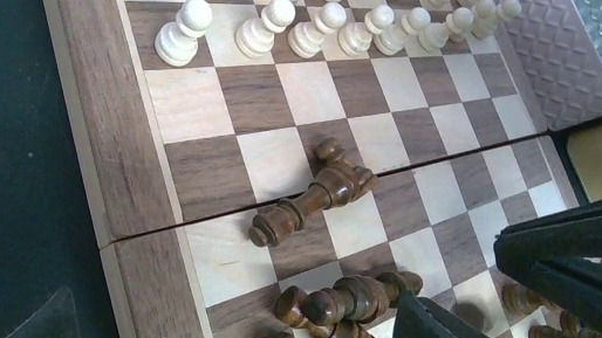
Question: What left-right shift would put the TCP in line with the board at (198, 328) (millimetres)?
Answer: Probably 13 millimetres to the left.

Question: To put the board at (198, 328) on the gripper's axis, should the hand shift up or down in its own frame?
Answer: Move the gripper down.

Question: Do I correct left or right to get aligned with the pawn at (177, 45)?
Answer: Left, that's it.

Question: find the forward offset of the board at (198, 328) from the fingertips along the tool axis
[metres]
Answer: Approx. 0.040 metres.

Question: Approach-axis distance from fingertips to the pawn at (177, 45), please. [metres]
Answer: About 0.098 metres.

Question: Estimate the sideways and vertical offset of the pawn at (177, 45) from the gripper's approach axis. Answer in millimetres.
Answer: It's 23 millimetres to the left and 37 millimetres up in the gripper's frame.

